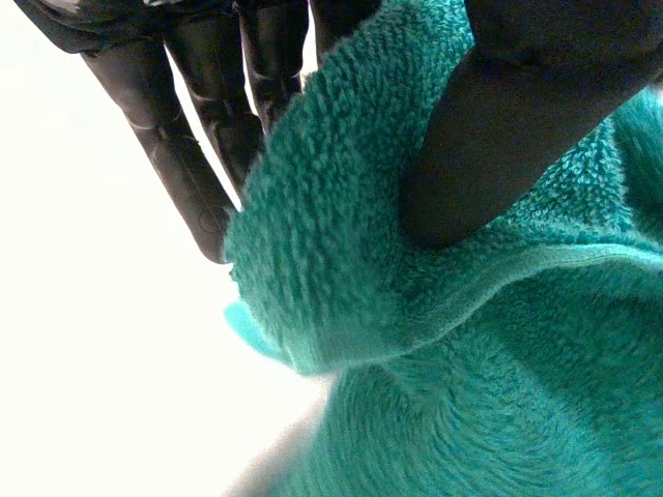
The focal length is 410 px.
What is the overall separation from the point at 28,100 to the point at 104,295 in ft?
1.030

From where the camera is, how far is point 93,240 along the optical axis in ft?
1.980

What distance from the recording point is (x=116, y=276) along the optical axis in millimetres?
448

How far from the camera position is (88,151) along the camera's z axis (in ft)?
1.899

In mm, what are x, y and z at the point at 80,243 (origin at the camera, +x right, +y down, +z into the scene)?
(-370, -12, 592)

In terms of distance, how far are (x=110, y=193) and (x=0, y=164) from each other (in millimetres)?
131

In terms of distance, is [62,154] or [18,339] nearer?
[18,339]

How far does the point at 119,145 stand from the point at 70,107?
0.076 m

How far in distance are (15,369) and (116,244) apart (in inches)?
10.91

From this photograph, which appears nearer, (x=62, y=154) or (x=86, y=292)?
(x=86, y=292)

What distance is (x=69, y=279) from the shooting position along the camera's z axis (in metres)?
0.495

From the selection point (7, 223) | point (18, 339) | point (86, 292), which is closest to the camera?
point (18, 339)

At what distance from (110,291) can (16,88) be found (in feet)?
1.059

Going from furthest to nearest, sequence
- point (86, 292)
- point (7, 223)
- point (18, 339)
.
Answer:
1. point (7, 223)
2. point (86, 292)
3. point (18, 339)

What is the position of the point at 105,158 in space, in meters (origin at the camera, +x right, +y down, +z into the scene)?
(-0.334, -0.137, 0.593)

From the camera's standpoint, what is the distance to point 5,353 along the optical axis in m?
0.351

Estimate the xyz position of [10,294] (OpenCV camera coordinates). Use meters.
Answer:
(-0.406, 0.054, 0.509)

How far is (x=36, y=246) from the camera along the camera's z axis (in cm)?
55.9

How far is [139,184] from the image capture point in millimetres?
632

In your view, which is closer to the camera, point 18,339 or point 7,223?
point 18,339

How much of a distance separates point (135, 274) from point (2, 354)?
13.1 cm

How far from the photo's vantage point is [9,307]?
0.462 m

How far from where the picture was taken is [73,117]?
560 millimetres
